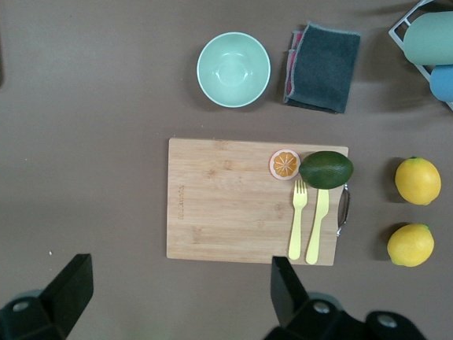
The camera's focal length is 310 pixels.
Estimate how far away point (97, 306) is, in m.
0.637
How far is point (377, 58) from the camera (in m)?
0.540
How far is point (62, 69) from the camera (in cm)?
55.7
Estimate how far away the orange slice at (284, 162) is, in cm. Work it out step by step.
Actual size ≈ 5.5 cm
Endpoints: (284, 149), (284, 179)
Size in the image = 179 - 149 = 30 px
Distance = focal length · actual size / size in the image = 310 · 5.5 / 30 = 56.8 cm
